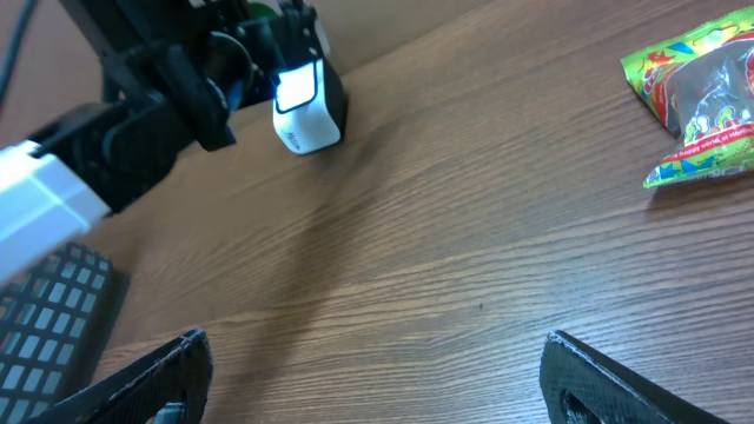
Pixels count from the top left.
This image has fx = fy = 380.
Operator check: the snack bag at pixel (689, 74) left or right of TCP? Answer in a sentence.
Relative to the gripper, the snack bag is on the right.

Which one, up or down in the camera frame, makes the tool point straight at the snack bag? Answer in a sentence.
Going by the hand-eye camera, the hand must shift toward the snack bag up.

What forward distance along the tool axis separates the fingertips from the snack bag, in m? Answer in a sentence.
Moving straight along its axis, the tool tip reaches the level of the snack bag after 0.225 m.

